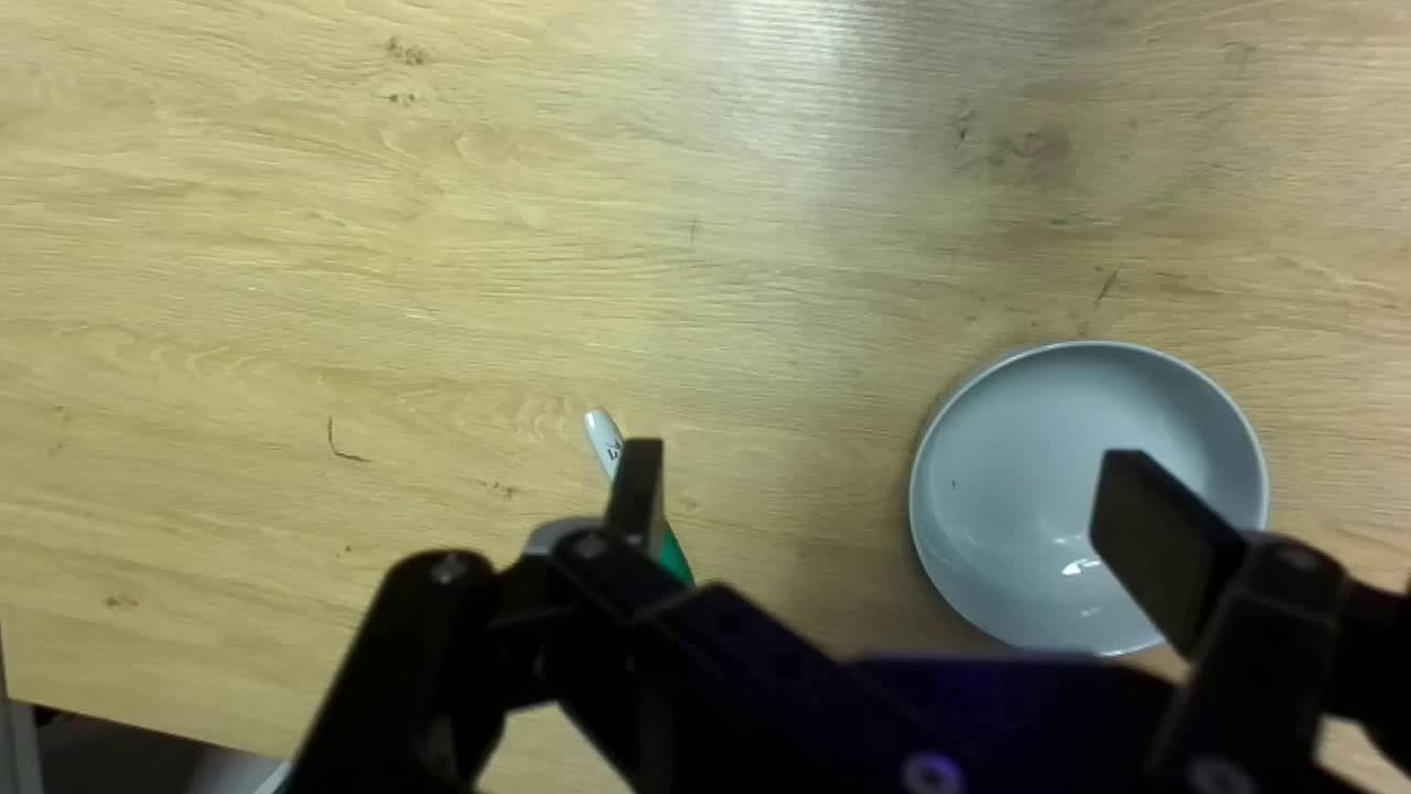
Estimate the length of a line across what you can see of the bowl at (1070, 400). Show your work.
Actual span ≈ 18.1 cm
Edge pixels: (964, 615), (1192, 367)
Span in the image = sqrt((1192 - 964)^2 + (615 - 367)^2) = 337 px
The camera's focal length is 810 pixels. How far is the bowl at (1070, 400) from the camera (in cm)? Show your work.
Distance = focal length * actual span / span in the image = 810 * 18.1 / 337 = 43.5 cm
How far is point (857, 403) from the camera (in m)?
0.500
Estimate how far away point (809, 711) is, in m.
0.077
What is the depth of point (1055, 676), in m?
0.093
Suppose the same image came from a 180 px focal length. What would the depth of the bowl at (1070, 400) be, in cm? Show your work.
Distance = focal length * actual span / span in the image = 180 * 18.1 / 337 = 9.7 cm
